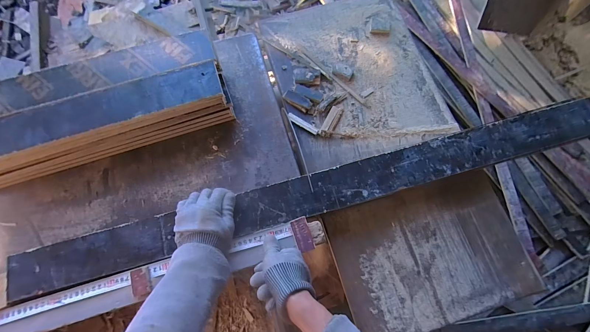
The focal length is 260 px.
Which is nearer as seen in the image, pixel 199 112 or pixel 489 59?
pixel 199 112

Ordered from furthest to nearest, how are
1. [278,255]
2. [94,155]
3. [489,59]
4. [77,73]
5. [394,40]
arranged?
1. [489,59]
2. [394,40]
3. [94,155]
4. [77,73]
5. [278,255]

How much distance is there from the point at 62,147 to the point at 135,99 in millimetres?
178

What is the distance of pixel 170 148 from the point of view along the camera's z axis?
59.3 centimetres

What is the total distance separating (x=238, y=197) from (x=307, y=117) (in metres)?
0.255

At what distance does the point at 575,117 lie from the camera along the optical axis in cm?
56.2

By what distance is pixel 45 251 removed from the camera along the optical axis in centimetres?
47.3

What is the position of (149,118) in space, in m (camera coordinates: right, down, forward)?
(-0.285, -0.094, 0.503)

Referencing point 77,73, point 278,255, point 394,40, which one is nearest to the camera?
point 278,255

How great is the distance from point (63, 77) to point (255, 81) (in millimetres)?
387

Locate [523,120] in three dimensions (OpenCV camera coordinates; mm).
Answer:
(500, -101, 561)

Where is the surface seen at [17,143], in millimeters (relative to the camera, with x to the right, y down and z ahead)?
(-514, -42, 475)

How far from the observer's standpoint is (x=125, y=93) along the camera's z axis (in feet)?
1.637

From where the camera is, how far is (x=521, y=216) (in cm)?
117.5

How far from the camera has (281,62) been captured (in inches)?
25.83

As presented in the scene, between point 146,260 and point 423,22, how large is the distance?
164.7cm

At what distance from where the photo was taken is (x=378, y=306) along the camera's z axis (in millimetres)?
508

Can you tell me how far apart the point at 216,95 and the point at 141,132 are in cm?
19.2

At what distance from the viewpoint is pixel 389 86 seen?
0.646 meters

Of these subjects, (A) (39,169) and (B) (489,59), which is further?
(B) (489,59)

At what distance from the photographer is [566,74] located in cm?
145.0

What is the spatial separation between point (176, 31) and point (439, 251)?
2.985 feet

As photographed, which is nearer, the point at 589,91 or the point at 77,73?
the point at 77,73
